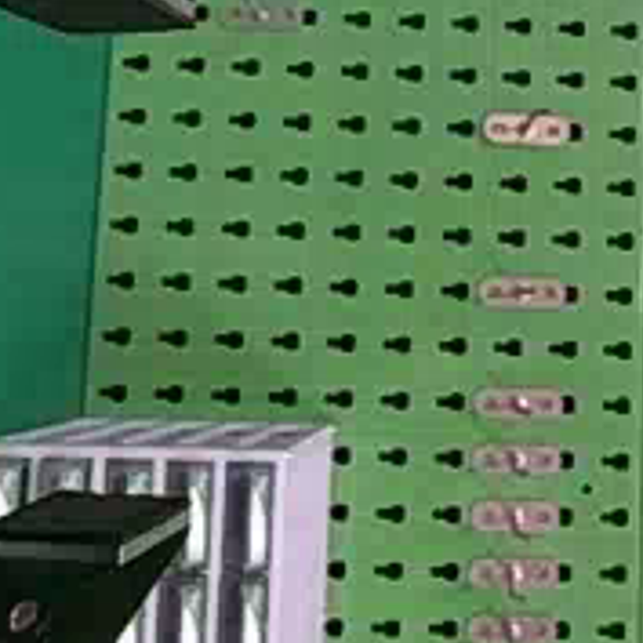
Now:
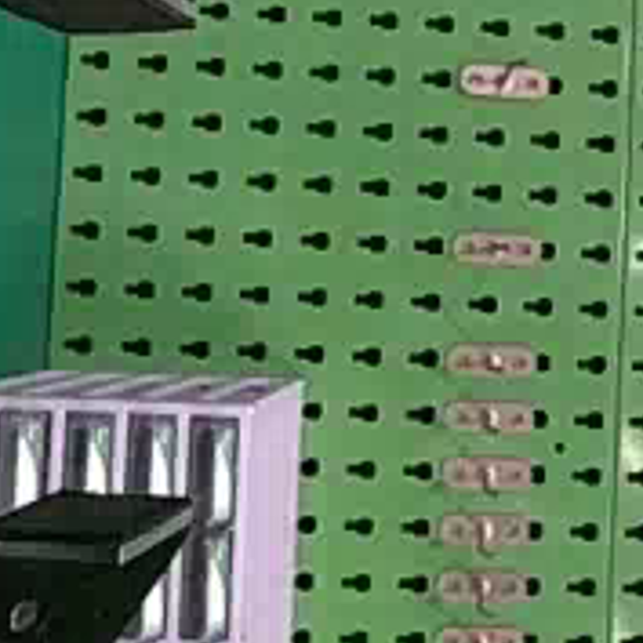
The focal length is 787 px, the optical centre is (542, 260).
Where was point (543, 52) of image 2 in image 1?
[563, 100]
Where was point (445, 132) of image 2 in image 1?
[469, 180]
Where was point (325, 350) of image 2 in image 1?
[354, 395]
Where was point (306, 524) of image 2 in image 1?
[337, 569]
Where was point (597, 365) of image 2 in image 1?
[623, 405]
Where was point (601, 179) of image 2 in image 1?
[623, 222]
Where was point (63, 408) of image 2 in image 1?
[103, 456]
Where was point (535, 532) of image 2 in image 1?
[564, 575]
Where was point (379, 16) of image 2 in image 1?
[404, 69]
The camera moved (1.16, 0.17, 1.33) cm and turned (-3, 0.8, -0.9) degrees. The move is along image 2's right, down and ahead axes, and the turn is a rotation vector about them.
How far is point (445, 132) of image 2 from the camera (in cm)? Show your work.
Same point in image 1: (469, 180)
Lens distortion: small
With the camera's turn undone = (469, 180) rotated by (3, -0.8, 0.9) degrees = (459, 137)
Parallax in x = 459 − 445 = 14 px
Pixels from centre = 459 − 542 = -83 px
Depth = (focal length × move right − pixels from centre × move ahead) / parallax = (787 × 1.16 − (-83) × 1.33) / 14 = (912.92 − (-110.39)) / 14 = 1023.31 / 14 = 73.1 cm
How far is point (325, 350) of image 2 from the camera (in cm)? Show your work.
Same point in image 1: (354, 395)
Lens distortion: small
With the camera's turn undone = (354, 395) rotated by (3, -0.8, 0.9) degrees = (342, 350)
Parallax in x = 342 − 325 = 17 px
Pixels from centre = 342 − 542 = -200 px
Depth = (focal length × move right − pixels from centre × move ahead) / parallax = (787 × 1.16 − (-200) × 1.33) / 17 = (912.92 − (-266)) / 17 = 1178.92 / 17 = 69.3 cm
